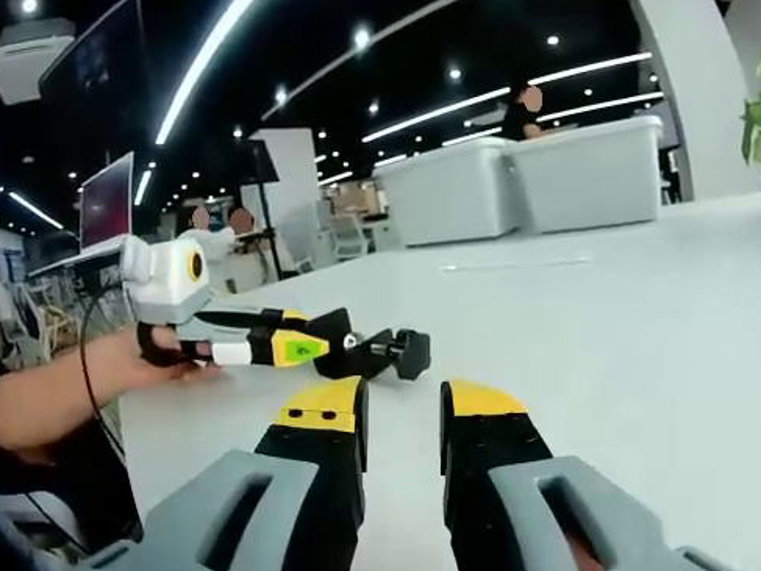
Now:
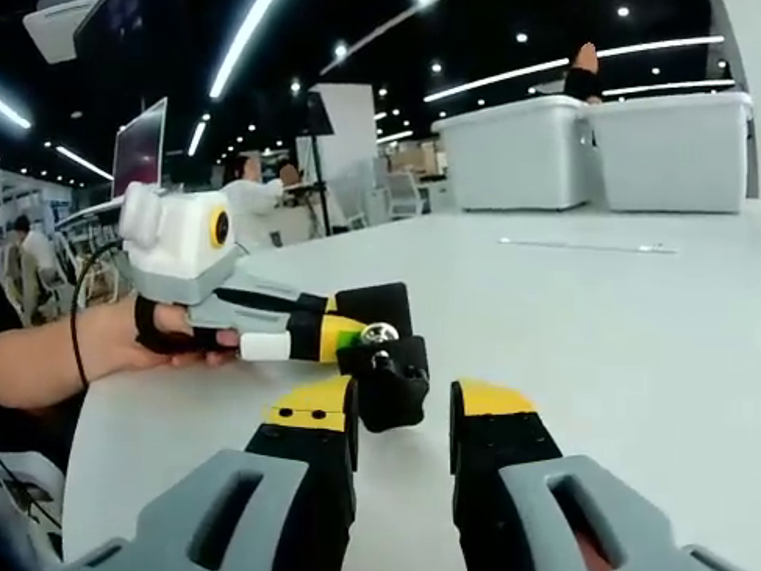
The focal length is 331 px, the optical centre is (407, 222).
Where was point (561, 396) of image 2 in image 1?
hidden
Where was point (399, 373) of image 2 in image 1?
moved
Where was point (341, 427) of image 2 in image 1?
on the gripper
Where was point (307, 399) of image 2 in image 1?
on the gripper
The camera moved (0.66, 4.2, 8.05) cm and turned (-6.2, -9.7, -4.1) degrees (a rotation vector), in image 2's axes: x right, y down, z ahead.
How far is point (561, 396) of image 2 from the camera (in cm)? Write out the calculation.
In image 1: hidden, so can't triangulate
Depth ≈ 14.6 cm
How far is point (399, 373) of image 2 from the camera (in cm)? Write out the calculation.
In image 1: it moved, so can't triangulate
Depth ≈ 13.6 cm
